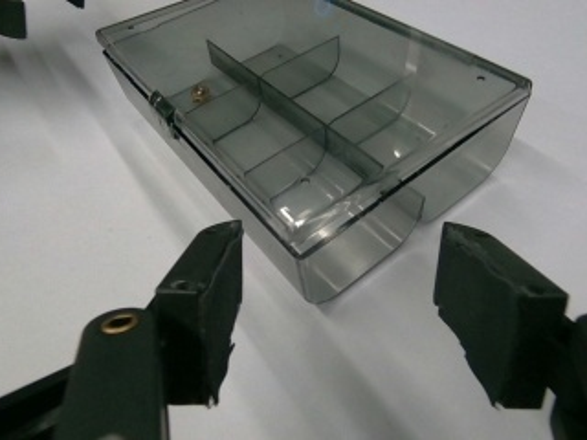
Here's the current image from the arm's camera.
Q1. Distance of the lid at pixel (199,90) from the lens?
a) 43.4 cm b) 74.3 cm c) 25.3 cm
A1. c)

Q2. In this picture, how far from the camera is the surface at (151,314)?
a) 4.1 cm b) 19.0 cm c) 11.4 cm d) 6.8 cm
A2. d)

Q3. depth from camera for the surface at (303,239)
a) 34.7 cm b) 12.6 cm c) 20.9 cm d) 7.6 cm
A3. b)

